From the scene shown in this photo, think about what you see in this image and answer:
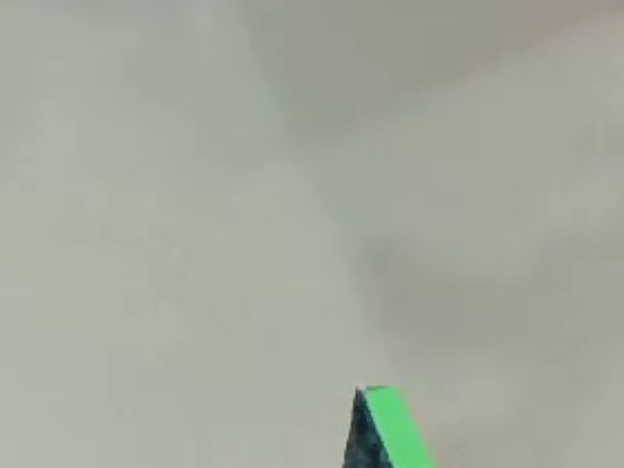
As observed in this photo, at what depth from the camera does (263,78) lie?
0.432 m

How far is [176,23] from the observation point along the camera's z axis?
43.1cm

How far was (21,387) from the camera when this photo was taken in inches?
15.88

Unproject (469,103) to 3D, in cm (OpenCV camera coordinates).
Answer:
(8.9, -7.2, 44.1)

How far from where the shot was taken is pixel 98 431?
40.5cm

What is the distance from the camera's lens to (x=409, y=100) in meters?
0.438

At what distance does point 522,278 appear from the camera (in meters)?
0.433

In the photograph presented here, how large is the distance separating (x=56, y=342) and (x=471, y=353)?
22.2 centimetres

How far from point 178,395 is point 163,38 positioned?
19.5 cm

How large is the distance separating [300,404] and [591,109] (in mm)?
235

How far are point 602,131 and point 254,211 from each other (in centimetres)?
20.8

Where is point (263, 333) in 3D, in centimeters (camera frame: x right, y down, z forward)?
(-2.5, 5.2, 41.7)

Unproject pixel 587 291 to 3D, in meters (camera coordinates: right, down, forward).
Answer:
(0.156, 0.033, 0.436)

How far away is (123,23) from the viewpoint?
42.4cm

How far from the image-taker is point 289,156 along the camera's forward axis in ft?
1.406

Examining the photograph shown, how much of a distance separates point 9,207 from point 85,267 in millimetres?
54

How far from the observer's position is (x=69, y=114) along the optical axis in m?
0.417

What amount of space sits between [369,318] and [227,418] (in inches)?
3.58
